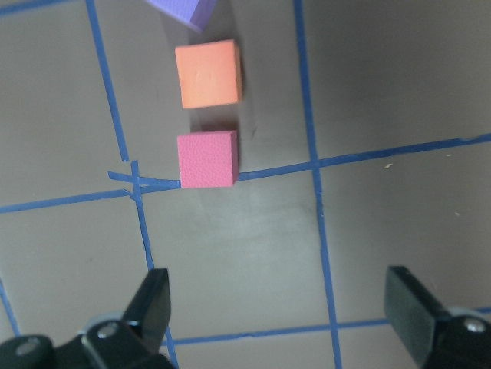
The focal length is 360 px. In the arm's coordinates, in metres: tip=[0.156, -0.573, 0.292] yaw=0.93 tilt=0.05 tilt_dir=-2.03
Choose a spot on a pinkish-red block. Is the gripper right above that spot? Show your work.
Pinkish-red block: pixel (209, 159)
Spot straight below the gripper: (278, 163)
Gap right in the image ≈ -0.077 m
Gap up in the image ≈ 0.014 m
Image right, in the arm's axes = (cos(yaw), sin(yaw)) = (cos(0.93), sin(0.93)) = (0.598, 0.802)
Image up, in the arm's axes = (-sin(yaw), cos(yaw)) = (-0.802, 0.598)
Move = gap right · image right + gap up · image up = -0.077 · (0.598, 0.802) + 0.014 · (-0.802, 0.598) = (-0.057, -0.053) m
Target = tip + move = (0.156, -0.573) + (-0.057, -0.053) = (0.099, -0.626) m
Length of the move = √((-0.057)² + (-0.053)²) = 0.078 m
Lined up (within 0.02 m)? 0.078 ≥ 0.02, so no
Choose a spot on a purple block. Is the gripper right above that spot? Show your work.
Purple block: pixel (193, 13)
Spot straight below the gripper: (278, 163)
Gap right in the image ≈ -0.084 m
Gap up in the image ≈ 0.162 m
Image right, in the arm's axes = (cos(yaw), sin(yaw)) = (cos(0.93), sin(0.93)) = (0.598, 0.802)
Image up, in the arm's axes = (-sin(yaw), cos(yaw)) = (-0.802, 0.598)
Move = gap right · image right + gap up · image up = -0.084 · (0.598, 0.802) + 0.162 · (-0.802, 0.598) = (-0.180, 0.030) m
Target = tip + move = (0.156, -0.573) + (-0.180, 0.030) = (-0.024, -0.543) m
Length of the move = √((-0.180)² + 0.030²) = 0.182 m
Lined up (within 0.02 m)? 0.182 ≥ 0.02, so no
